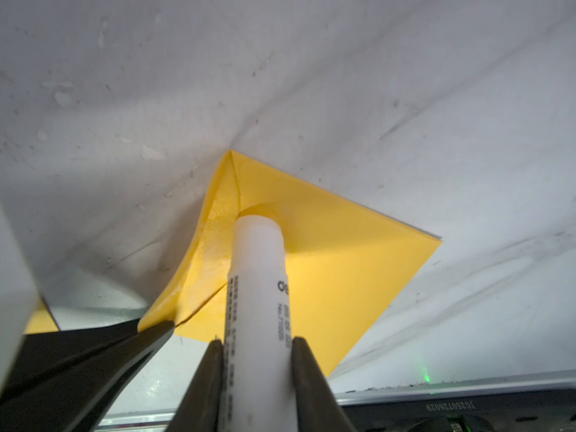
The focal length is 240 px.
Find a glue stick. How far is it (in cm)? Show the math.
Position in the image: (258, 278)
Endpoints: (225, 325), (290, 325)
Apparent span = 290 - 225 = 65 px
Physical span: about 2.3 cm
Depth = focal length * physical span / apparent span = 240 * 2.3 / 65 = 8.5 cm
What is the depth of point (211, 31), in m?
0.083
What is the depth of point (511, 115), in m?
0.096
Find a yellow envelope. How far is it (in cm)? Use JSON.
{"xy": [344, 271], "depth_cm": 12.9}
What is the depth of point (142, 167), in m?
0.104
